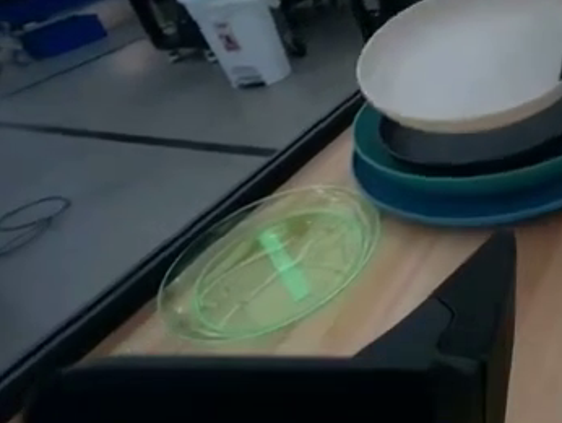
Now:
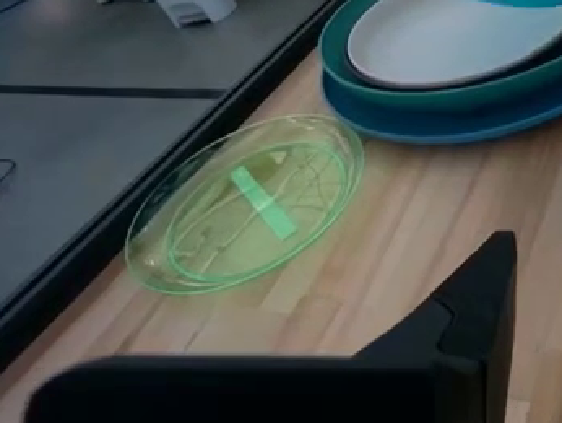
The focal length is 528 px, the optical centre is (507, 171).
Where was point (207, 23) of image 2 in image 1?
[261, 85]
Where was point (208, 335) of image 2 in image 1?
hidden
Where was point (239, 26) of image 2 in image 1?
[291, 89]
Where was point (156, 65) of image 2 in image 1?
[211, 120]
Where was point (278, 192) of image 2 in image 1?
[299, 256]
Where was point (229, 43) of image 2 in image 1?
[280, 104]
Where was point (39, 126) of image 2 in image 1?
[97, 168]
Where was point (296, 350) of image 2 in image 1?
hidden
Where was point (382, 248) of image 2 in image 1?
[384, 317]
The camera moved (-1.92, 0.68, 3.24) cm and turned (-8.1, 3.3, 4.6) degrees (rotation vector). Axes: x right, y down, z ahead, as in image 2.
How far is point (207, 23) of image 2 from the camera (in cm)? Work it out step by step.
In image 1: (261, 85)
Lens distortion: small
With the camera's turn undone = (261, 85) rotated by (8.1, -3.3, -4.6) degrees = (205, 25)
Parallax in x = 205 − 207 = -2 px, too small to triangulate
Depth by eye ≈ 315.4 cm
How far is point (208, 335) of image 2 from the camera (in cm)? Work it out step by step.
In image 1: hidden, so can't triangulate
Depth by eye ≈ 27.9 cm
